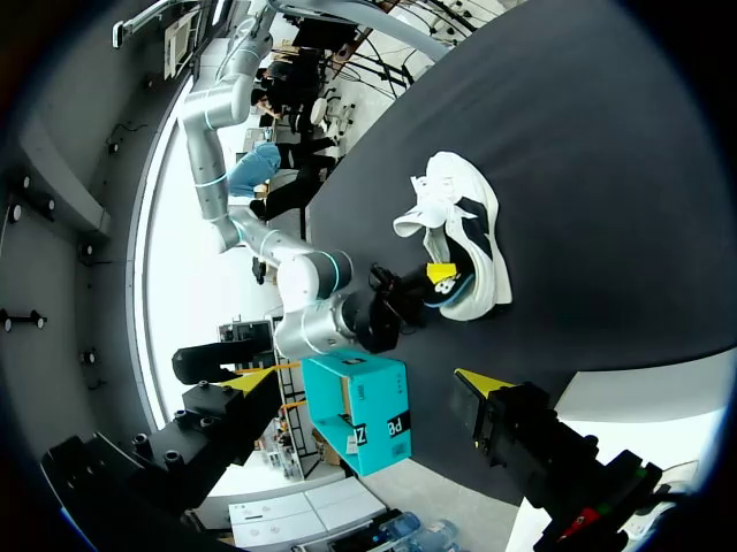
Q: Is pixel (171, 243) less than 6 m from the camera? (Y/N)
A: Y
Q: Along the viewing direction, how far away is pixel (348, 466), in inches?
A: About 109.1 in.
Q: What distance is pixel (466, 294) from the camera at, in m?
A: Looks like 0.341 m.
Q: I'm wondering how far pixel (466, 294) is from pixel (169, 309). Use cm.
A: It's about 336.2 cm.
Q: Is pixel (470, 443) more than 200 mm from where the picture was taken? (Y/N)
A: Y
